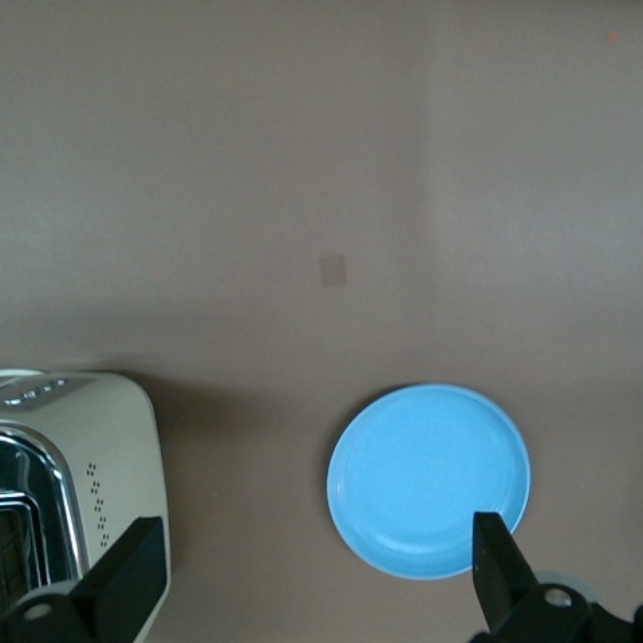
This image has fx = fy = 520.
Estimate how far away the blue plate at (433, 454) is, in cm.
51.5
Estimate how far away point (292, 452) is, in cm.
51.8
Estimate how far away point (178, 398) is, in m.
0.505
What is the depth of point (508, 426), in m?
0.506
